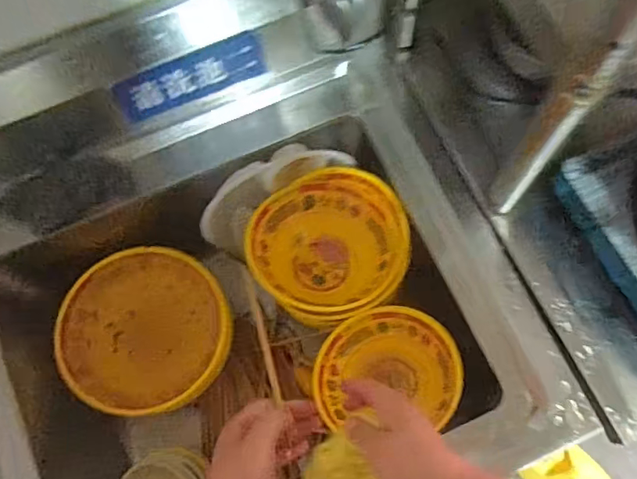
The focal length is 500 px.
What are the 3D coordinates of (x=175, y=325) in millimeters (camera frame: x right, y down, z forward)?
(-194, 122, 699)

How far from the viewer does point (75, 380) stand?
68.0 centimetres

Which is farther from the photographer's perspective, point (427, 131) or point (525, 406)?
point (427, 131)

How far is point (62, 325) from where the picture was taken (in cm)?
70.4

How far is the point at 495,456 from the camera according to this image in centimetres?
51.0

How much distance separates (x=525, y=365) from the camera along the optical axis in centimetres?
54.3

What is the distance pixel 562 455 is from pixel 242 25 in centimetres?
96.5

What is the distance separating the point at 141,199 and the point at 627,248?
0.58 meters

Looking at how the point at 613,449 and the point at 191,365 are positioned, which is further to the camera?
the point at 613,449

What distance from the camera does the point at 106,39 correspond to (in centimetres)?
62.1

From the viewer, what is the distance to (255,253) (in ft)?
2.15

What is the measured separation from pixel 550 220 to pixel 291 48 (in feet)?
1.21

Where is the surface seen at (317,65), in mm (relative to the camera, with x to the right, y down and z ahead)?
(2, -212, 658)

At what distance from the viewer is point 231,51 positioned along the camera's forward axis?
2.061 feet

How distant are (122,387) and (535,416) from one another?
52.7 cm

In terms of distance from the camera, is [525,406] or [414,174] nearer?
[525,406]

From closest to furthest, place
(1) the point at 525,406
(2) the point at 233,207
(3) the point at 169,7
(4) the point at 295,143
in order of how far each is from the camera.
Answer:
(1) the point at 525,406, (3) the point at 169,7, (4) the point at 295,143, (2) the point at 233,207

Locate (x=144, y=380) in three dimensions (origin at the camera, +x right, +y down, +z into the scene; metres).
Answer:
(-0.233, 0.193, 0.680)

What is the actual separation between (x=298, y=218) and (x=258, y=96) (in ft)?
0.54

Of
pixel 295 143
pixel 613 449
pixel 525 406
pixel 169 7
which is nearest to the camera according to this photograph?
pixel 525 406

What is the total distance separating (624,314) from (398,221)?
290mm

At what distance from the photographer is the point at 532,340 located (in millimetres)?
549

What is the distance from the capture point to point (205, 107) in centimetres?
67.6
